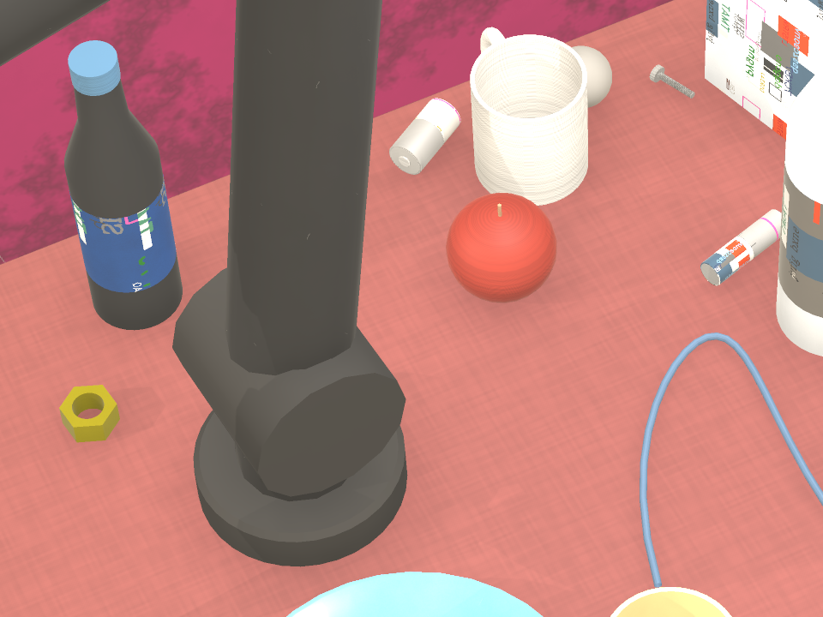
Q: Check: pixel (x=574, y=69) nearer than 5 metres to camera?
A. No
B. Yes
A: B.
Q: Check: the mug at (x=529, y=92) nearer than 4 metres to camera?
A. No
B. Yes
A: B.
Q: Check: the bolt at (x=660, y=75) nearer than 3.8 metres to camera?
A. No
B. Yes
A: B.
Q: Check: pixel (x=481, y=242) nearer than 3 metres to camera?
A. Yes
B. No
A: A.
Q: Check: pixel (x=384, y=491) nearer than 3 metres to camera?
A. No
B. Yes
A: B.
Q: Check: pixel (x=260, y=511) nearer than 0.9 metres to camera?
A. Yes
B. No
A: B.
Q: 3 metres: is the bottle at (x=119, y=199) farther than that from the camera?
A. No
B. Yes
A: A.
